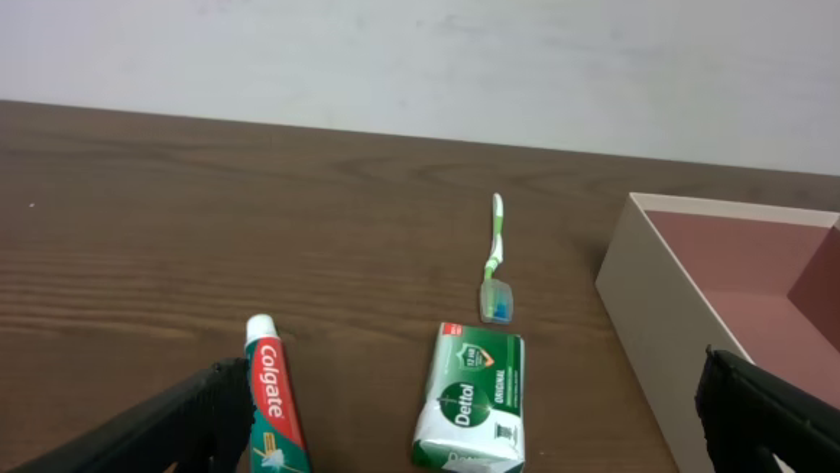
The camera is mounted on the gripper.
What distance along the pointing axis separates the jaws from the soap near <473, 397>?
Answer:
11.5 cm
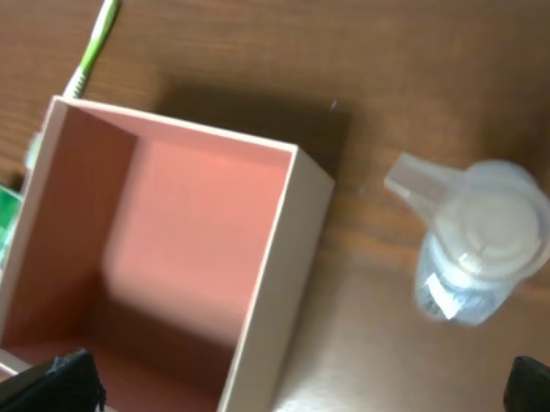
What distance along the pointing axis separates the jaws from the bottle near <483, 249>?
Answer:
7.4 cm
